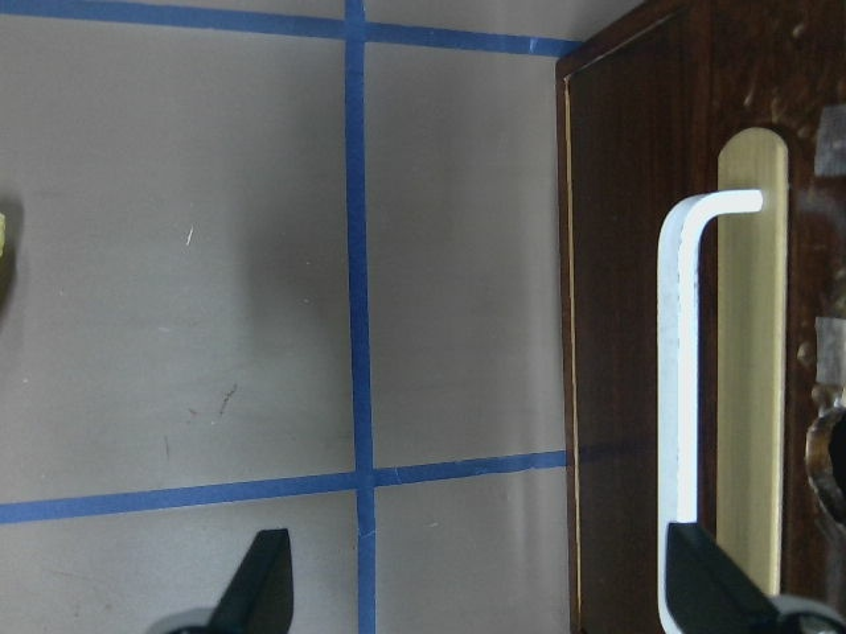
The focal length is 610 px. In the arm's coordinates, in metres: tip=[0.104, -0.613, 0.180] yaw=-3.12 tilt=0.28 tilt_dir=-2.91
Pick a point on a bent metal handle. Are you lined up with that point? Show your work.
Bent metal handle: pixel (685, 223)
Going straight down, the gripper lands at: (363, 407)
Gap right in the picture ≈ 0.081 m
Gap up in the picture ≈ 0.084 m
Picture right, in the arm's axes = (cos(yaw), sin(yaw)) = (cos(-3.12), sin(-3.12)) = (-1.000, -0.022)
Picture up, in the arm's axes = (-sin(yaw), cos(yaw)) = (0.022, -1.000)
Move = gap right · picture right + gap up · picture up = 0.081 · (-1.000, -0.022) + 0.084 · (0.022, -1.000) = (-0.079, -0.086) m
Goal = tip + move = (0.104, -0.613) + (-0.079, -0.086) = (0.025, -0.699) m
Distance to move = √((-0.079)² + (-0.086)²) = 0.117 m
Lined up (within 0.02 m)? 0.117 ≥ 0.02, so no
